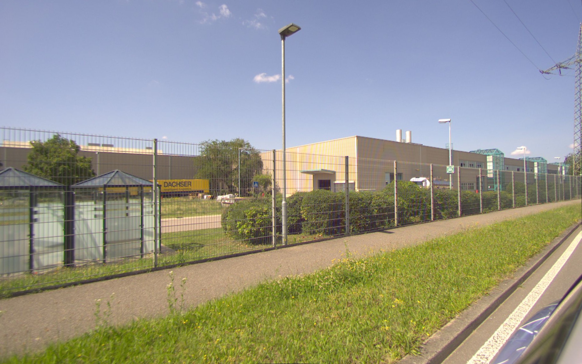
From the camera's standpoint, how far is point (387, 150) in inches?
2142

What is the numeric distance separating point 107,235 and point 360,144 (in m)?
45.0

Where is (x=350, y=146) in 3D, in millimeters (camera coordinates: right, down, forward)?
(10653, -5119, 50405)

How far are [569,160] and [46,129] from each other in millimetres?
107108

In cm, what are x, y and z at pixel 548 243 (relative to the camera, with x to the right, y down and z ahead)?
(579, 138, 666)

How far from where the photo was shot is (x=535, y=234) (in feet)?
24.4

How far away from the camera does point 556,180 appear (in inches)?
914

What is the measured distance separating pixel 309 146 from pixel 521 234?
5195 centimetres

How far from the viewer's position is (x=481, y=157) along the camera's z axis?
79.6 meters

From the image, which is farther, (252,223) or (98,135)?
(252,223)

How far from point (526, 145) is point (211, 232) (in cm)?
5003

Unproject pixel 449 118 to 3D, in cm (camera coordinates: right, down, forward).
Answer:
(1385, -494, 2570)

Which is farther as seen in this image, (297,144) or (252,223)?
(297,144)

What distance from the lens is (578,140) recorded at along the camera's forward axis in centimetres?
6505

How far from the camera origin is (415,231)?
856cm

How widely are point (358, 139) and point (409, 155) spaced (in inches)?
609

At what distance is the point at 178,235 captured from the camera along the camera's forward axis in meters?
14.7

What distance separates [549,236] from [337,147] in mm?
45833

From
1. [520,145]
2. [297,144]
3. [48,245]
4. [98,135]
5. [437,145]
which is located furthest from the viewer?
[437,145]

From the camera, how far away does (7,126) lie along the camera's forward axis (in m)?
3.92

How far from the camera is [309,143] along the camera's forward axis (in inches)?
2313

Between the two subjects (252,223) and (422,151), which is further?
(422,151)

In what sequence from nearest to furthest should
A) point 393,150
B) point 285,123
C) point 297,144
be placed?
point 285,123, point 393,150, point 297,144
